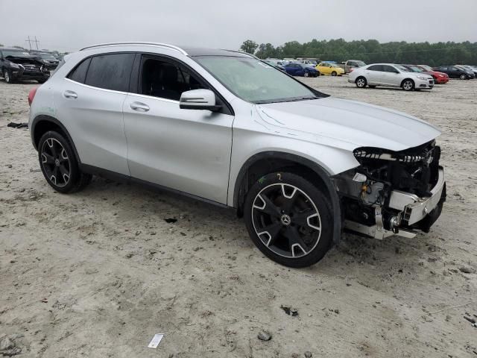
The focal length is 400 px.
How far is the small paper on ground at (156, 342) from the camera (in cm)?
242.4
